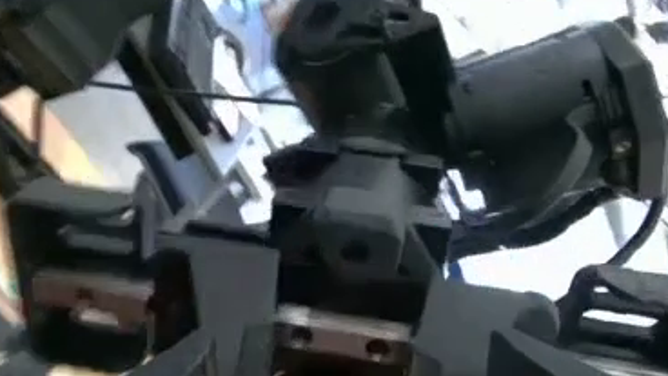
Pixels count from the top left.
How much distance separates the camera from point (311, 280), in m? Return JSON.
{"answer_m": 0.15}
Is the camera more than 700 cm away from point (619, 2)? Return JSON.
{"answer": false}
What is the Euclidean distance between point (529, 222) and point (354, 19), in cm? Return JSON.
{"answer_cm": 11}
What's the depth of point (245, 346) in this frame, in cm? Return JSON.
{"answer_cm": 11}
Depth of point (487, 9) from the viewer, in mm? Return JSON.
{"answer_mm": 4581}
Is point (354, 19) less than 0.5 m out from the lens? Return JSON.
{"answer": true}
